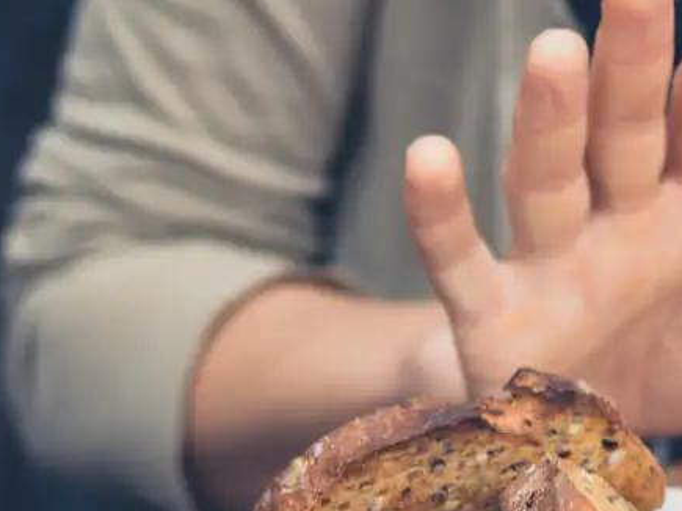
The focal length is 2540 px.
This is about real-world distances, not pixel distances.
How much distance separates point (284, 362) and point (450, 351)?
0.10 m

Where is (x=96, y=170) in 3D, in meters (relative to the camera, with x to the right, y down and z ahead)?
(-0.12, -0.04, 1.23)

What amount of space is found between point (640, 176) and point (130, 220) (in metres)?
0.41

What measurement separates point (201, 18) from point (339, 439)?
47cm

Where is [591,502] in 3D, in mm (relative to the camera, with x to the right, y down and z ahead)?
(73, 72, 737)

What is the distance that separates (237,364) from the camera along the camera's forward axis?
1128mm

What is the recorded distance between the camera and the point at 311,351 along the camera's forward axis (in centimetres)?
109

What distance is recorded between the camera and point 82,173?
48.6 inches

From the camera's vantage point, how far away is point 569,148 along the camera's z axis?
846mm

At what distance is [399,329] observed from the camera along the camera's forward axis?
3.52 feet

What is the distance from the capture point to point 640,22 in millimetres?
816

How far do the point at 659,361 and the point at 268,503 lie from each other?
221 mm

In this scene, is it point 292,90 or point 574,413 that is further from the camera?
point 292,90

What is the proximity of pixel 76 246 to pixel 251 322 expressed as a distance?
13cm

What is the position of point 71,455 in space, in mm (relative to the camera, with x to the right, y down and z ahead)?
(-123, 92, 1185)

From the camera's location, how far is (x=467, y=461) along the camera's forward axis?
0.82 m

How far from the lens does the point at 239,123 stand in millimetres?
1245

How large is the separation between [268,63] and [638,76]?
43cm

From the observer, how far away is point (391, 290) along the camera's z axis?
1.30 meters
